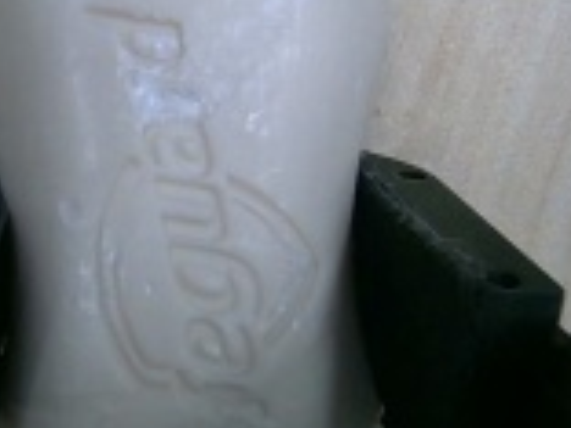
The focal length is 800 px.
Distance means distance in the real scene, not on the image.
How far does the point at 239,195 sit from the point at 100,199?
0.50 inches

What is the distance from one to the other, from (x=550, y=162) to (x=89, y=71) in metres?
0.077

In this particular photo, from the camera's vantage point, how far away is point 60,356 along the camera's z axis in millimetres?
70

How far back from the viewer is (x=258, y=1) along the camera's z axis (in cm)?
7.4

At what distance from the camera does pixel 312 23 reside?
7.7 cm

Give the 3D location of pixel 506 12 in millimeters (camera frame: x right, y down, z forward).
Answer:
(31, -29, 123)

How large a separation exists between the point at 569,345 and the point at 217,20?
0.134 ft

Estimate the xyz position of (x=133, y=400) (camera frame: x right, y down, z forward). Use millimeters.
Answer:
(-13, 16, 69)

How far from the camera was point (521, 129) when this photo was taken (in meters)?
0.123

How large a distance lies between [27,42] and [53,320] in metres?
0.026

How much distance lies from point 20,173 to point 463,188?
0.069 m

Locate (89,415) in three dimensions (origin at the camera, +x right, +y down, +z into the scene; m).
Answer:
(-0.017, 0.018, 0.069)

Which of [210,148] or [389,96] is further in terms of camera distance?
[389,96]

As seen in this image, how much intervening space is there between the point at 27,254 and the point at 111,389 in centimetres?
1.5

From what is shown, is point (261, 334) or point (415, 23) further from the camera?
point (415, 23)

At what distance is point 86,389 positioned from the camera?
0.069 metres

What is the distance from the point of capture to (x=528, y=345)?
7.4 centimetres

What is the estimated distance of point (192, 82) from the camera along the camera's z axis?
0.072 meters

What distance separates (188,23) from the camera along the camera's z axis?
0.237 feet

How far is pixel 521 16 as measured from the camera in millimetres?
124
